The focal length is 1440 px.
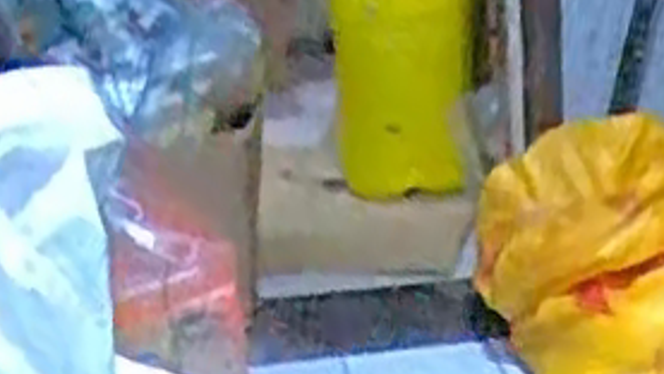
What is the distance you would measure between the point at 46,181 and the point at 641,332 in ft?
3.498

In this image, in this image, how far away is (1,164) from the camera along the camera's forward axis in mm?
738

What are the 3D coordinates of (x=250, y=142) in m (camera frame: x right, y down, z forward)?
(-0.111, -0.060, 1.968)

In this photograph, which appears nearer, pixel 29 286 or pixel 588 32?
pixel 29 286

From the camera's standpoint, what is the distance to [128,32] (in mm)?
1798

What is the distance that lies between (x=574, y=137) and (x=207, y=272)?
0.566m

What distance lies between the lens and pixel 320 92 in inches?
92.51

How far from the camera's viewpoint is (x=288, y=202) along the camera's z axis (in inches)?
102.99

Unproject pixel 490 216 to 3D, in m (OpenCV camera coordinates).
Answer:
(0.214, 0.041, 1.940)

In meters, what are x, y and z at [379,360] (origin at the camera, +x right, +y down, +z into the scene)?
(0.062, 0.225, 1.850)

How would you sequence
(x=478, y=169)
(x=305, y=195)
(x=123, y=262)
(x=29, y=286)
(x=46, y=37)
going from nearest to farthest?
(x=29, y=286) < (x=123, y=262) < (x=46, y=37) < (x=478, y=169) < (x=305, y=195)

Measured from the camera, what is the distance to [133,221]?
4.784 ft

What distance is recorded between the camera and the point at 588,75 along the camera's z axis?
196.6 centimetres

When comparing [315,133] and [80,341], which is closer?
[80,341]

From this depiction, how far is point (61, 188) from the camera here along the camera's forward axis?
750 millimetres

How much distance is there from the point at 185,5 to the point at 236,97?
135mm

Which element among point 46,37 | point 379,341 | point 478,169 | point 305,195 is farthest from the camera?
point 305,195

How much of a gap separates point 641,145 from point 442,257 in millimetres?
866

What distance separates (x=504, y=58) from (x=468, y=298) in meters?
0.341

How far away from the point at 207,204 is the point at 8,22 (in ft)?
1.193

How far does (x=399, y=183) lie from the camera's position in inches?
97.70

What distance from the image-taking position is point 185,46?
1.835 meters
